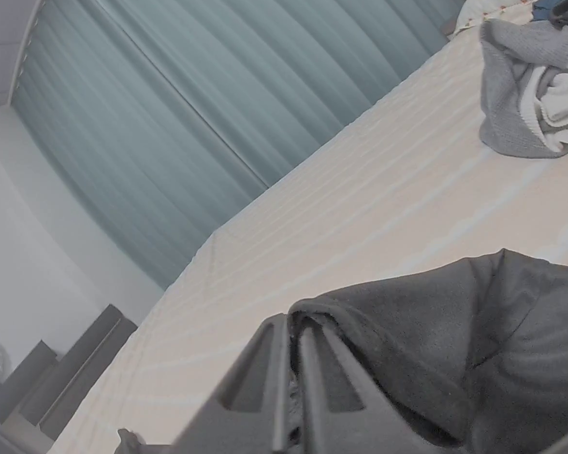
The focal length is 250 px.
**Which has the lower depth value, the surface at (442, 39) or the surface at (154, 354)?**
the surface at (154, 354)

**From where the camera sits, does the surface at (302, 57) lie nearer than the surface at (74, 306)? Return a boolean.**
True

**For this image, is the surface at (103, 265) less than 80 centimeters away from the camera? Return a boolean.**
False

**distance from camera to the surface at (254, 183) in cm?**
About 155.0 centimeters from the camera.

